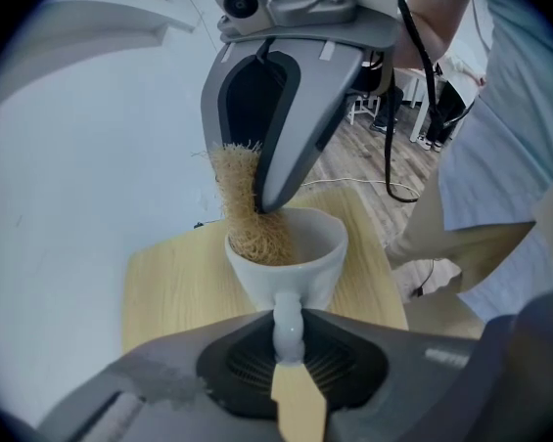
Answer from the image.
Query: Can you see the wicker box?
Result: no
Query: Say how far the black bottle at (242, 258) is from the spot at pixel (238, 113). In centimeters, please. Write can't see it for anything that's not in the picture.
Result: can't see it
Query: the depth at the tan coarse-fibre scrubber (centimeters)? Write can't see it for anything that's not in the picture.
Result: 8.8cm
